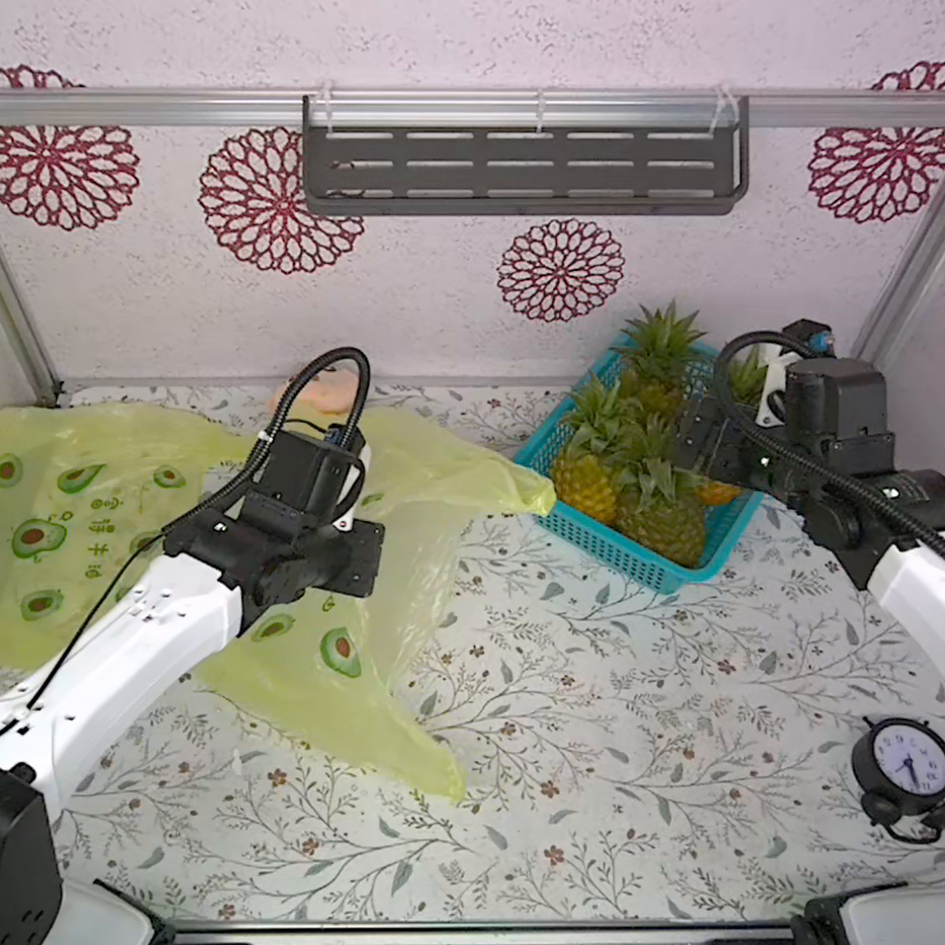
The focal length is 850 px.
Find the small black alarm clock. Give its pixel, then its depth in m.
(900, 769), 0.858 m
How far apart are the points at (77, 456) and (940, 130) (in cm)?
113.8
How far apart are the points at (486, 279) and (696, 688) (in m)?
0.581
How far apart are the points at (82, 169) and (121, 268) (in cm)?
14.3
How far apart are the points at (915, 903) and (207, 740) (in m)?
0.647
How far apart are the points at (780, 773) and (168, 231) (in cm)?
95.0
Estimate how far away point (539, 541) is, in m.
1.064
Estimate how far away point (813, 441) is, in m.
0.598
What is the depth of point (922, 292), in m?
1.126
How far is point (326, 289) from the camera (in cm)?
116.6
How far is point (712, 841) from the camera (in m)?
0.844
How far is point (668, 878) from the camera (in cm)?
82.1
